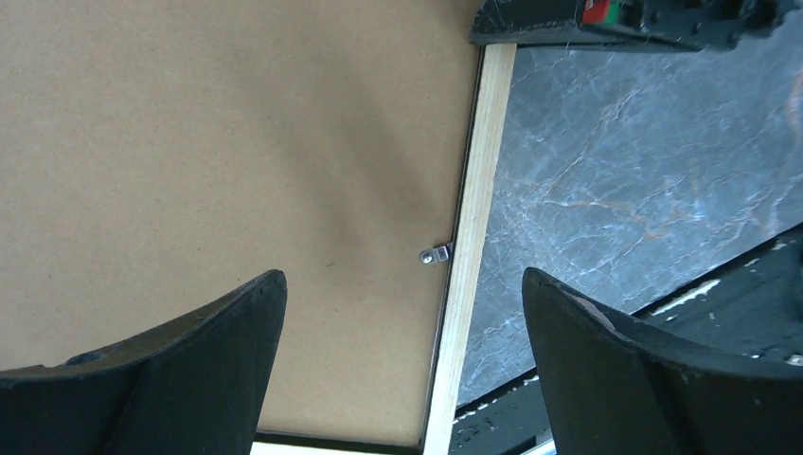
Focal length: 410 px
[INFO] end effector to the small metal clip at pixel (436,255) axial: 2.2in.
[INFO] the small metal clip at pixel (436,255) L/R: Right.
